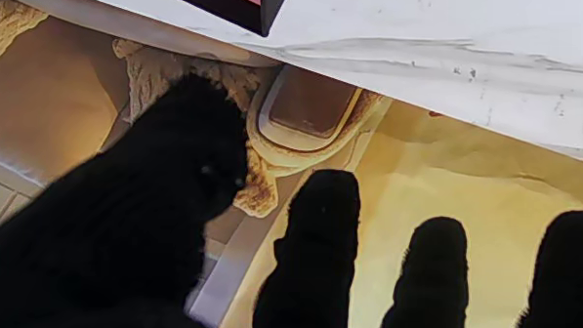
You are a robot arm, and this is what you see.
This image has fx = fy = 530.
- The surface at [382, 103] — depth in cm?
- roughly 60.2 cm
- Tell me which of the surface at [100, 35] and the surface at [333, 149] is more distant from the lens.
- the surface at [100, 35]
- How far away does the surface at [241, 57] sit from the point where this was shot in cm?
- roughly 66.7 cm
